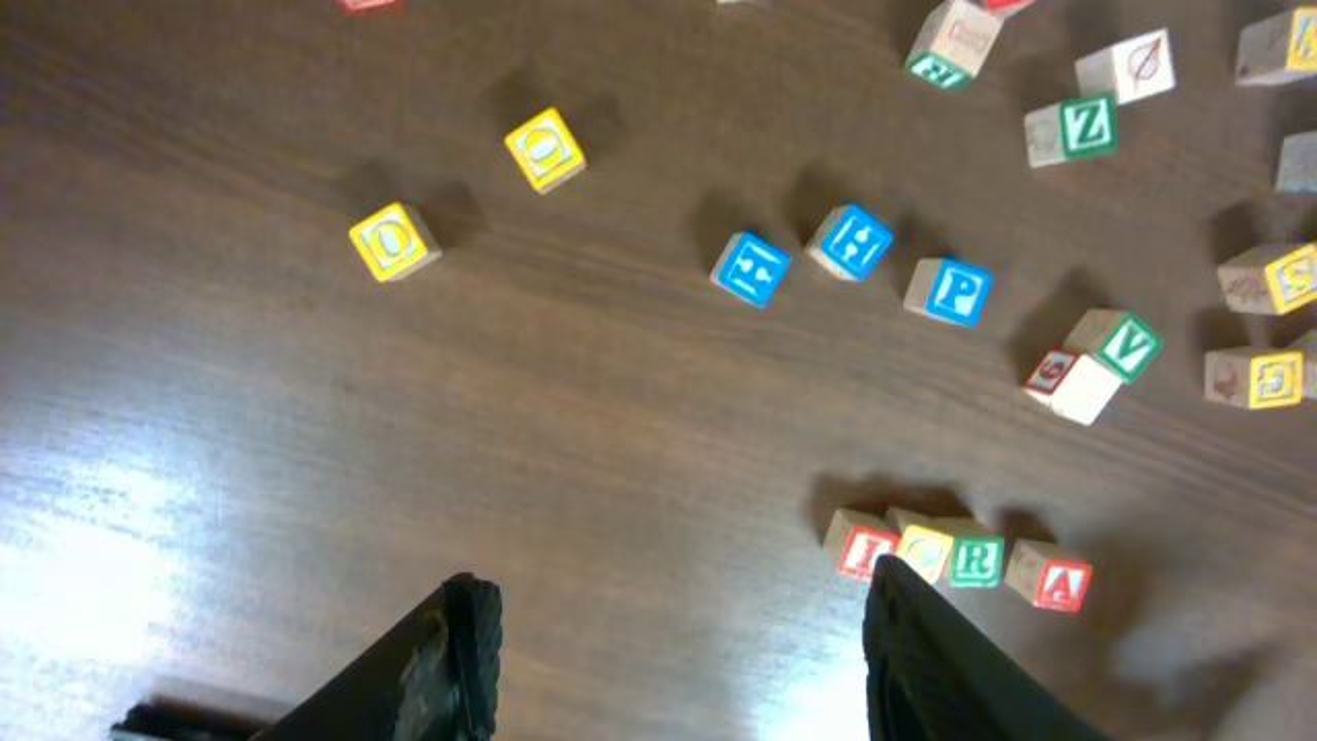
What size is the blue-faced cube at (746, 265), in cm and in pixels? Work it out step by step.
Real size ≈ 3.3 cm
Opposite edges: (724, 253), (778, 284)
Size in pixels = √((778 - 724)² + (284 - 253)²) = 62 px
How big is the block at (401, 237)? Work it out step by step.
Real size ≈ 3.6 cm
Opposite edges: (364, 261), (423, 224)
Size in pixels = √((423 - 364)² + (261 - 224)²) = 70 px
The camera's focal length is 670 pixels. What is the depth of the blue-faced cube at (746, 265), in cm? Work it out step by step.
Depth = focal length × real size / size in pixels = 670 × 3.3 / 62 = 35.7 cm
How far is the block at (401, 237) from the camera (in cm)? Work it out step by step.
Depth = focal length × real size / size in pixels = 670 × 3.6 / 70 = 34.5 cm
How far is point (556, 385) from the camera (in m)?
0.390
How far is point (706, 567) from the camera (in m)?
0.414
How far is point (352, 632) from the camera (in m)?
0.409
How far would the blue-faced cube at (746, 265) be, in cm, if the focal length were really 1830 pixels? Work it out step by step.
Depth = focal length × real size / size in pixels = 1830 × 3.3 / 62 = 97.4 cm
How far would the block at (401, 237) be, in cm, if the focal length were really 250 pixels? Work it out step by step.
Depth = focal length × real size / size in pixels = 250 × 3.6 / 70 = 12.9 cm
